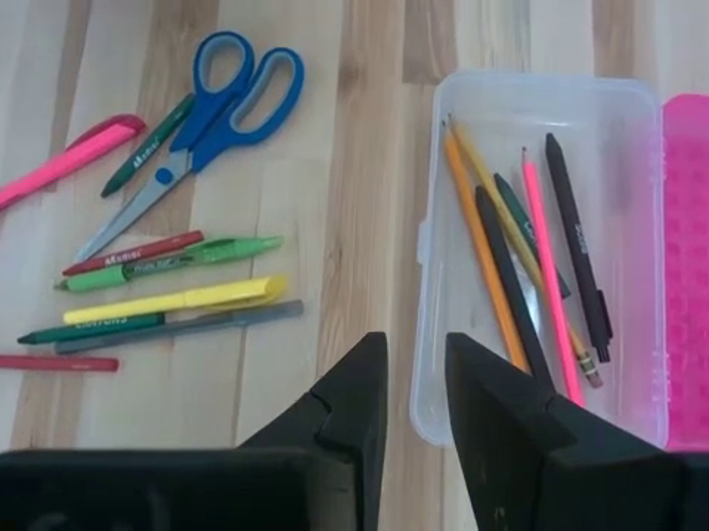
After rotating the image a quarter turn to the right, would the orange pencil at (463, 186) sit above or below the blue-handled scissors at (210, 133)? Below
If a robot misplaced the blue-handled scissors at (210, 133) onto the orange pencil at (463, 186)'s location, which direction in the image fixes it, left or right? Left
